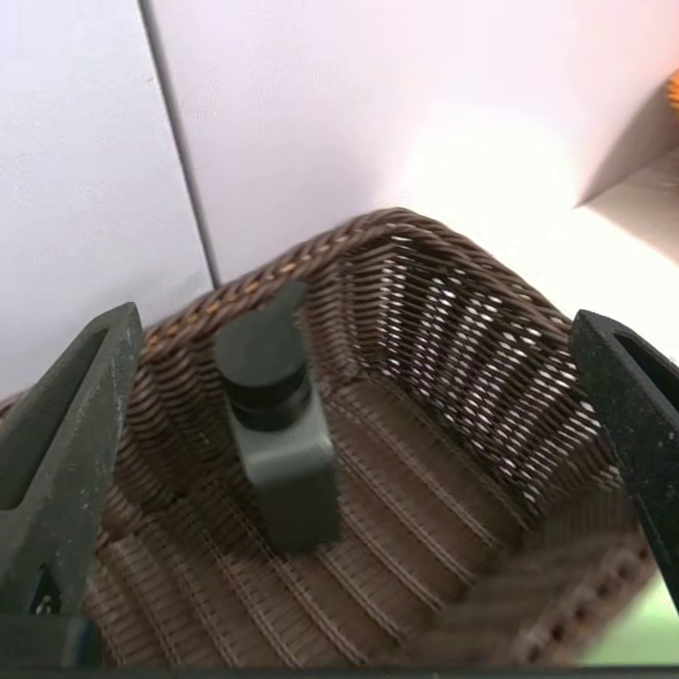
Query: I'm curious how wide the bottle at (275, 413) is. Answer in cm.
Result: Maybe 3.5 cm.
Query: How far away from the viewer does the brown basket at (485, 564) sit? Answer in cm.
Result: 29.4 cm, roughly.
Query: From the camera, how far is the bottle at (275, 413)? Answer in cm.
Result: I'd estimate 21.6 cm.
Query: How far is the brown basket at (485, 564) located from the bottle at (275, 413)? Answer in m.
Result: My estimate is 0.150 m.
